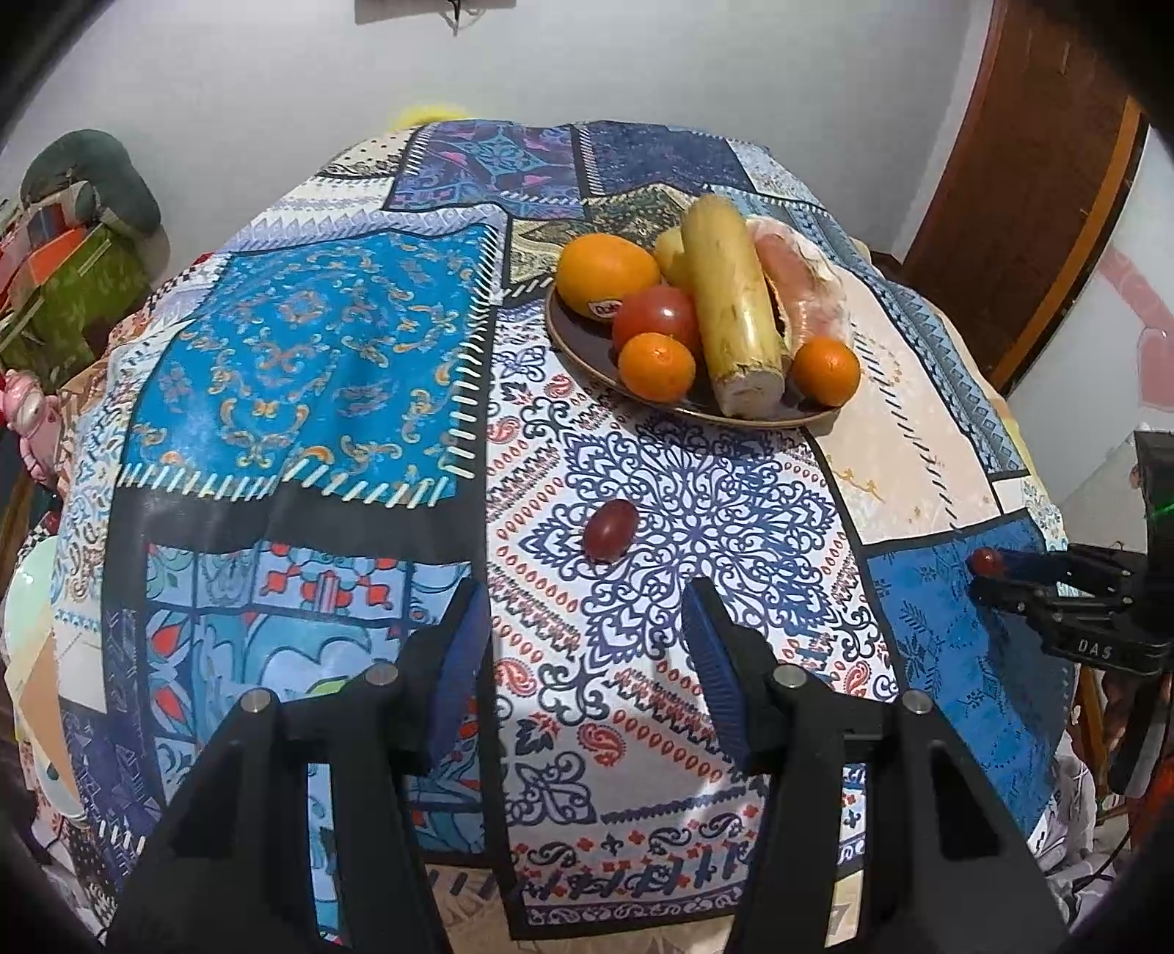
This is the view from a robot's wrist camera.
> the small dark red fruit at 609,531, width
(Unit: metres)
0.019 m.
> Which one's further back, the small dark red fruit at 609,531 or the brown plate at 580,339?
The brown plate.
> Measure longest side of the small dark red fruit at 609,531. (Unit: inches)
1.1 in.
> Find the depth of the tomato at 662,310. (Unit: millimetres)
207 mm.
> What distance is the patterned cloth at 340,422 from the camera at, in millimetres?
192 mm.
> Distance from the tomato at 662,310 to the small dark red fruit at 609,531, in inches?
4.3 in.
